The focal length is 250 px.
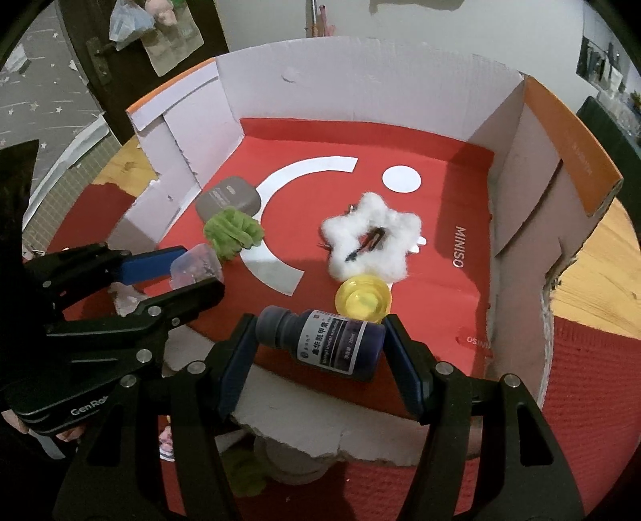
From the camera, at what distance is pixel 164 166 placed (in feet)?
0.57

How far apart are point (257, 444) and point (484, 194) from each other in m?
0.24

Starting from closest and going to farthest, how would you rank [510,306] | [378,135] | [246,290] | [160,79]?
[510,306]
[246,290]
[378,135]
[160,79]

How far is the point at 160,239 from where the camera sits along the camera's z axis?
19.3cm

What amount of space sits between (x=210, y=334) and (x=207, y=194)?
115mm

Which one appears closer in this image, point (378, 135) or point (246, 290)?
point (246, 290)

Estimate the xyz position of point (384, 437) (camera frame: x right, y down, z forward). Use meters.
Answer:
(0.025, 0.070, 0.075)

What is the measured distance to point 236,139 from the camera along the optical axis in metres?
0.24

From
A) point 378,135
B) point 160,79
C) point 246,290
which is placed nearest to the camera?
point 246,290

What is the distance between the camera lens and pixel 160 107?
143 mm

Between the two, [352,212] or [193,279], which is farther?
[352,212]

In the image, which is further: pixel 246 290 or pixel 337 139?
pixel 337 139

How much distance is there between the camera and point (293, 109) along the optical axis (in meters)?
0.21

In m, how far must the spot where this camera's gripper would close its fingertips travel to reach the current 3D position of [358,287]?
0.03

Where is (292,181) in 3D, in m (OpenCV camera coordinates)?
(-0.023, -0.065, 0.203)

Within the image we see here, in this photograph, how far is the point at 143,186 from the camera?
0.26m

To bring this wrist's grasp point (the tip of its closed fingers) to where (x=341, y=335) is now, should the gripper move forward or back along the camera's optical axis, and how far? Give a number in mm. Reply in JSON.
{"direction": "back", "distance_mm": 34}

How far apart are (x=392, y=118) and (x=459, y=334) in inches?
6.85

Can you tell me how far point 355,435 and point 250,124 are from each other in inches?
10.96

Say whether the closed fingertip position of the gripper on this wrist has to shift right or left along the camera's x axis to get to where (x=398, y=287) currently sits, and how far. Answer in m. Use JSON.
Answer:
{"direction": "right", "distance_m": 0.047}

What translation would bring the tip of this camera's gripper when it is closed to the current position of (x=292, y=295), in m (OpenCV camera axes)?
(-0.018, -0.013, 0.022)

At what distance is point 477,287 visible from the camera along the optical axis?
0.14 meters

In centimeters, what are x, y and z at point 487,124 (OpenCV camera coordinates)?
(13.4, -10.6, 14.2)

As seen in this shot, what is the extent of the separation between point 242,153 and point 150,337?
213 mm

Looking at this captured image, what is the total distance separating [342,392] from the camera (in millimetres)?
117

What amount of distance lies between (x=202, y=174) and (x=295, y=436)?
9.13 inches

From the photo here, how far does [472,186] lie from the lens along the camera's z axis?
0.17m
